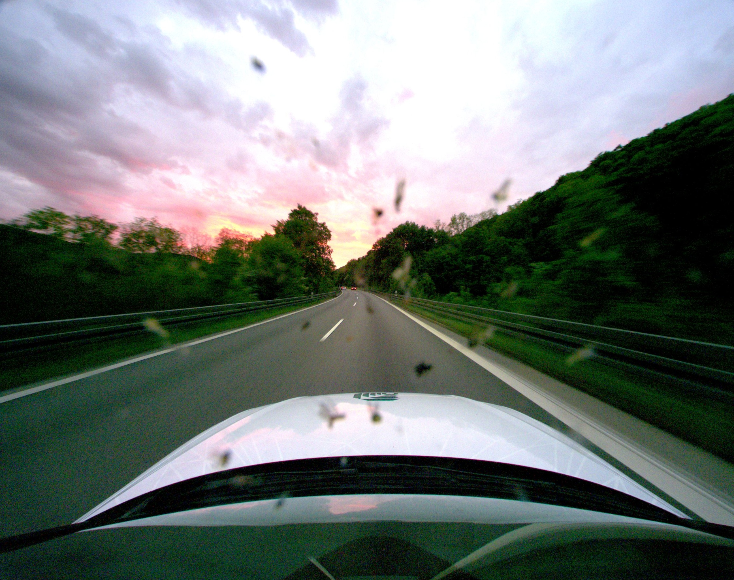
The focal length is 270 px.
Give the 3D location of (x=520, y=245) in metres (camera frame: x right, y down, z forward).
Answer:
(42.22, -11.86, 78.02)

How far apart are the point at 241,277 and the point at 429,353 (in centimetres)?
2196

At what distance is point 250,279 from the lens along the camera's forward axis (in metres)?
24.3

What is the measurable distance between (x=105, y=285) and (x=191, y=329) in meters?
2.92

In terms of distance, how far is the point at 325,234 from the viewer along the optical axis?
5681 centimetres

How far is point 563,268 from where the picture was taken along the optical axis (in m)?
23.7

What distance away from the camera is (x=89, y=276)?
1017cm

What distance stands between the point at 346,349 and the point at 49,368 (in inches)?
230

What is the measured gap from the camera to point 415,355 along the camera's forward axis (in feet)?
20.8

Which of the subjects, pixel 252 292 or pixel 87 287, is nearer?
pixel 87 287

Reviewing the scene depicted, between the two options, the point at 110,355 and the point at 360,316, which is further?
the point at 360,316

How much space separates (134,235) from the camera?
5958cm

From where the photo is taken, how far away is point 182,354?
685 cm

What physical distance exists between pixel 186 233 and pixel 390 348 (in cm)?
7620

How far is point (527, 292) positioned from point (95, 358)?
21817 millimetres

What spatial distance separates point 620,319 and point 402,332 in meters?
10.8

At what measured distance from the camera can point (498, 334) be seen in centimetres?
762

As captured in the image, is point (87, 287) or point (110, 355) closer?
point (110, 355)

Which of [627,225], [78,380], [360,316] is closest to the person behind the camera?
[78,380]

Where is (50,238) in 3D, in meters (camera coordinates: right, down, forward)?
(-59.05, -9.04, 50.47)

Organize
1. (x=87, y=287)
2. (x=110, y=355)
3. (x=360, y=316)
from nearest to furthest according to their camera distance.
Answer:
(x=110, y=355), (x=87, y=287), (x=360, y=316)

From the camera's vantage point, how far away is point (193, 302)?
13.3 meters

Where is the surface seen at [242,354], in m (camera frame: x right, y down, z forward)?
(-3.23, 1.61, 6.82)
